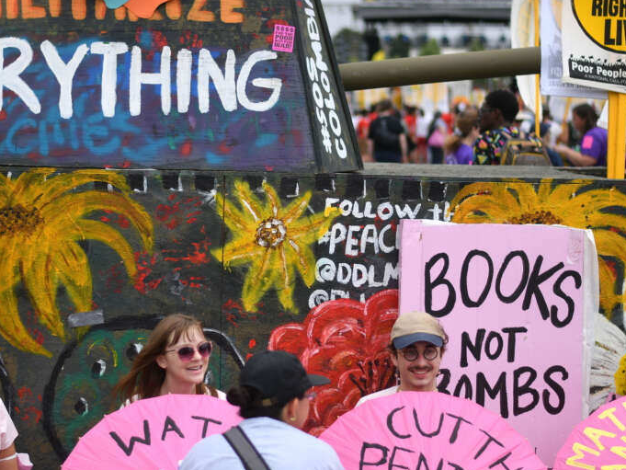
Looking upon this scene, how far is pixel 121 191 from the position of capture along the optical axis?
18.7ft

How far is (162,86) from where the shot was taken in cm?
591

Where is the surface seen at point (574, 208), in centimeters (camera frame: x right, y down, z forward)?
(117, -12, 596)

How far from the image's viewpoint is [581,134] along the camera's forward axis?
1335 cm

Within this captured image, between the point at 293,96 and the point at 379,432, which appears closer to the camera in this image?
the point at 379,432

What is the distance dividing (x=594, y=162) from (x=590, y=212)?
5452 millimetres

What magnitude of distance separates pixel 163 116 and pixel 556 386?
212 cm

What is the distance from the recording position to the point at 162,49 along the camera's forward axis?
19.5 feet

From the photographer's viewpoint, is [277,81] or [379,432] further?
[277,81]

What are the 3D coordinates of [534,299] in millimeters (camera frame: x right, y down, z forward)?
(976, 283, 5854)

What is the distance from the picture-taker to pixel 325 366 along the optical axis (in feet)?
19.1

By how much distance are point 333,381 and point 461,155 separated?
7.10 m

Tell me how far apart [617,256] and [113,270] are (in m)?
2.25

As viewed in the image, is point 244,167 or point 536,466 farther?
point 244,167

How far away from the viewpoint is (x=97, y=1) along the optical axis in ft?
19.6

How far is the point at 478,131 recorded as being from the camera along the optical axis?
10.1m

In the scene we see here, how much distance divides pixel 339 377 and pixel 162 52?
1659 mm

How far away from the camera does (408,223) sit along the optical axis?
5751 mm

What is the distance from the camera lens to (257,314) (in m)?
5.78

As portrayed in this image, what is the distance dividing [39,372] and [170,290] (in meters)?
0.67

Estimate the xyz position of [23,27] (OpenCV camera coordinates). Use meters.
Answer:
(-1.30, -0.93, 5.90)
